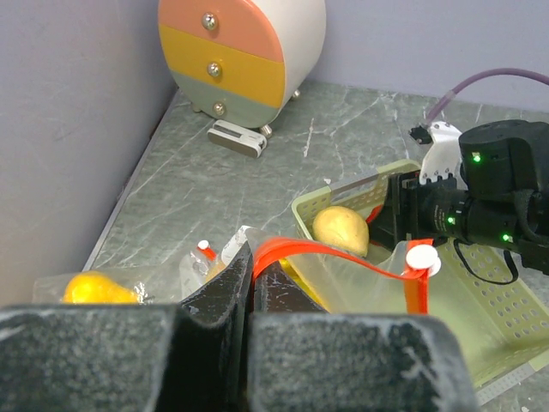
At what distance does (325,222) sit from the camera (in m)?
0.450

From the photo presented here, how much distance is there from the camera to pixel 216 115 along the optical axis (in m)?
0.615

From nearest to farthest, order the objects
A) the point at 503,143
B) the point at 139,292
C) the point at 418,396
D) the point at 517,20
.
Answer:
the point at 418,396 → the point at 503,143 → the point at 139,292 → the point at 517,20

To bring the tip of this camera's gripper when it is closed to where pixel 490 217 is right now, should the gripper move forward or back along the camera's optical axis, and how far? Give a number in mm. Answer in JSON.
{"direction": "forward", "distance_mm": 173}

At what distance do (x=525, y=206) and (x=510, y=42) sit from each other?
0.478 metres

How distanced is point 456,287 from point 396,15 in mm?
472

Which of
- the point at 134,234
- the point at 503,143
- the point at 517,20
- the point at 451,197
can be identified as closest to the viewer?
the point at 503,143

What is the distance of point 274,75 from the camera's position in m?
0.490

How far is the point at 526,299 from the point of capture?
38.7 centimetres

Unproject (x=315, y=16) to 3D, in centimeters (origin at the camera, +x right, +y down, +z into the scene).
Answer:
(6.6, -30.3, 52.8)

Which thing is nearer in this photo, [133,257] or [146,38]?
[133,257]

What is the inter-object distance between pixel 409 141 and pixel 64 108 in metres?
0.566

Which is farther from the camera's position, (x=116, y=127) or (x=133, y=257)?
(x=116, y=127)

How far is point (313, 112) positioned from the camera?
673 millimetres

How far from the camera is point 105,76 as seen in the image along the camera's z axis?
0.495 metres

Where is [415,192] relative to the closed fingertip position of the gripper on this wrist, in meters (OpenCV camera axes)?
(0.163, -0.037, 0.237)

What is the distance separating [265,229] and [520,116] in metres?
0.587

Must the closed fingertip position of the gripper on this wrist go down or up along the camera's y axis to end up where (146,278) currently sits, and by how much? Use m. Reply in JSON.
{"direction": "down", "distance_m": 0.081}

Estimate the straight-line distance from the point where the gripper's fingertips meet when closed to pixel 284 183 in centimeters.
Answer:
43.0

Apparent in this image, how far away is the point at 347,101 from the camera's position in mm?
693

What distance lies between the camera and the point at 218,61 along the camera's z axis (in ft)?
1.692

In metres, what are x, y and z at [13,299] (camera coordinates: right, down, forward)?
(-0.310, 0.109, 0.396)

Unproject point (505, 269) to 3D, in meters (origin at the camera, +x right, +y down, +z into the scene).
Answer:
(0.279, 0.074, 0.400)

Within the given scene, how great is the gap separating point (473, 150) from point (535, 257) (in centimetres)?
10.5

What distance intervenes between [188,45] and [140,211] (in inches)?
10.69

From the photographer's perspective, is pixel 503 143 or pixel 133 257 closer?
pixel 503 143

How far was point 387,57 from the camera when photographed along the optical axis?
2.165 feet
